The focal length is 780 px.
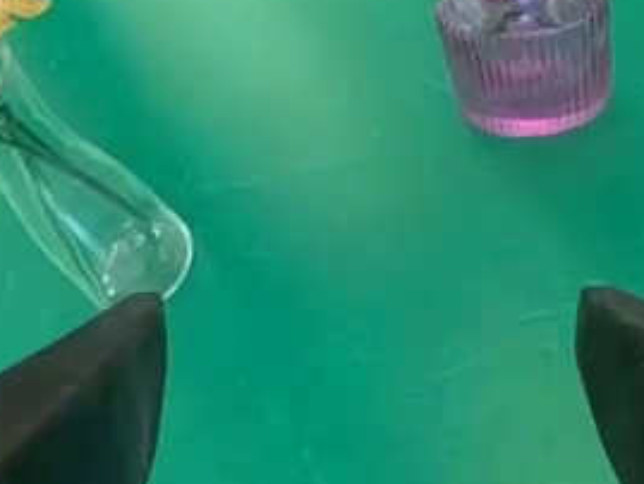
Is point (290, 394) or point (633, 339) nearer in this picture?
point (633, 339)

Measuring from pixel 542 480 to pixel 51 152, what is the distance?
0.234 meters

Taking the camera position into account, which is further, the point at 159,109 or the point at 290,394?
the point at 159,109

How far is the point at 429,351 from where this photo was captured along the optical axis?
0.326 m

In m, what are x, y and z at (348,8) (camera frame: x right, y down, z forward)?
(0.015, -0.138, 0.448)

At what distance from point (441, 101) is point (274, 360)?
0.508 feet

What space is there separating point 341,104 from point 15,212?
0.669ft

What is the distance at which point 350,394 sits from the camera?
1.072 feet

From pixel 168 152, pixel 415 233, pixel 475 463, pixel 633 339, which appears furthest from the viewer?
pixel 168 152

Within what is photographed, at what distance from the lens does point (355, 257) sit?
361 mm

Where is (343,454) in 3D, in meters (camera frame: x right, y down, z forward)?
(0.008, 0.084, 0.314)

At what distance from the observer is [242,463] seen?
325mm

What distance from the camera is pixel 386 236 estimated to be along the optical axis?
360mm

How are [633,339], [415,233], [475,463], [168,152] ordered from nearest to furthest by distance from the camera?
[633,339]
[475,463]
[415,233]
[168,152]

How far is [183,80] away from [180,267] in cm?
13.6

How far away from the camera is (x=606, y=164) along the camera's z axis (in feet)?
1.129

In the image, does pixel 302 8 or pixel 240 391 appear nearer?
pixel 240 391

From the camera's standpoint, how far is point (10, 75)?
11.05 inches

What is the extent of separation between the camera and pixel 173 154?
432 millimetres

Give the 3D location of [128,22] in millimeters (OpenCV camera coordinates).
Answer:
(-132, -149, 511)

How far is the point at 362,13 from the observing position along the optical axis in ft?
1.454

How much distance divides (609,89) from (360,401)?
0.180 m

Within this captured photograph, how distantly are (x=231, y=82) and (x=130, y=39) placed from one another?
100 millimetres
